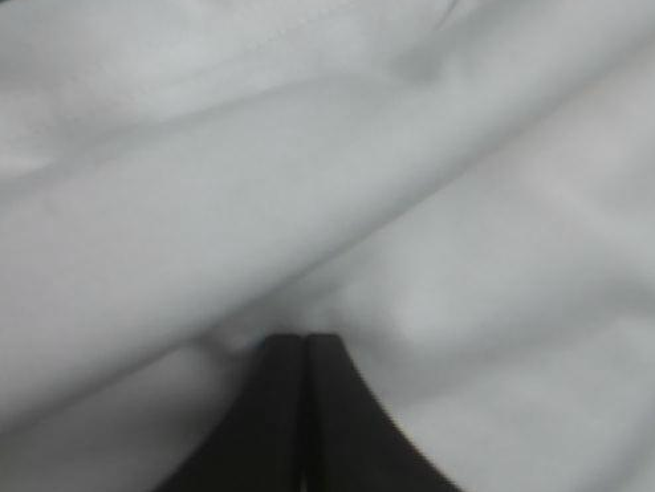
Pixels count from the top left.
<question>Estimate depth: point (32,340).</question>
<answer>10.2 centimeters</answer>
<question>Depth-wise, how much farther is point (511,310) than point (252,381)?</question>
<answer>4.3 centimeters</answer>
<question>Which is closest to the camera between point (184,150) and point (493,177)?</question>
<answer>point (184,150)</answer>
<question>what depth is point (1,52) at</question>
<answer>10.7 centimeters</answer>
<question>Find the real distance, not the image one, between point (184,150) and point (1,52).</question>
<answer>3.4 centimeters</answer>
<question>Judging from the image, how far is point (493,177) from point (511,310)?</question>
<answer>2.9 centimeters</answer>
